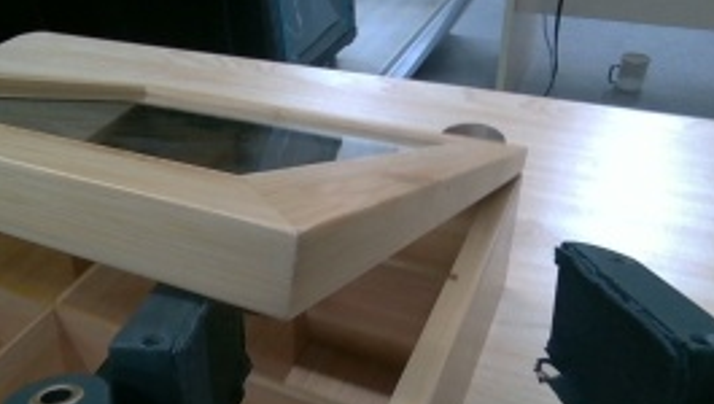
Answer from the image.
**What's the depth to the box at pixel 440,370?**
Around 182 millimetres.

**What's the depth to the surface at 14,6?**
Around 1299 millimetres.

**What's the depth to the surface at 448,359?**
Around 189 millimetres.

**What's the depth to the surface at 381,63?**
Around 2180 millimetres.

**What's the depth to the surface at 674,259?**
Around 330 millimetres.

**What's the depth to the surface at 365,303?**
Around 253 millimetres.

